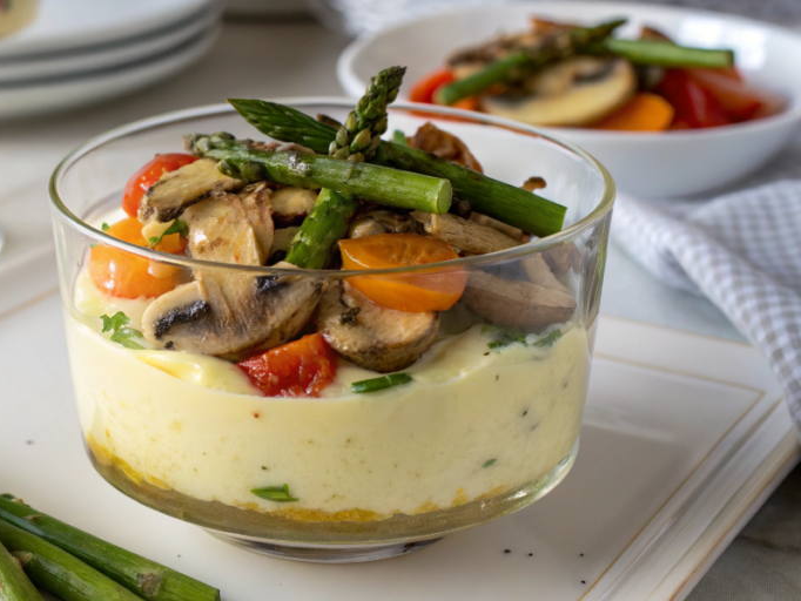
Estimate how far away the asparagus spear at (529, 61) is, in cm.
64.4
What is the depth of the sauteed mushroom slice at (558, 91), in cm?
63.1
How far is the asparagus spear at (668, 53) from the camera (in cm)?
62.9
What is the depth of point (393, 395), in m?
0.394
